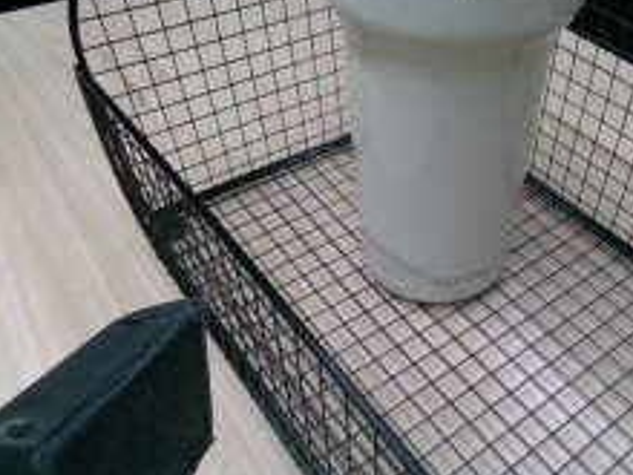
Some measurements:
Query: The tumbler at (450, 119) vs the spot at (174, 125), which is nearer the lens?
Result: The tumbler at (450, 119)
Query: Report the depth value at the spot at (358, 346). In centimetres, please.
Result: Roughly 29.7cm
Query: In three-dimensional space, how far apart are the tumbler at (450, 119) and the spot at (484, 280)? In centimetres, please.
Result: Roughly 10.2cm
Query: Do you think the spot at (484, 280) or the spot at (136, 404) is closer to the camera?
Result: The spot at (136, 404)
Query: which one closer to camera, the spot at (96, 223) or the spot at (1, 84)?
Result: The spot at (96, 223)
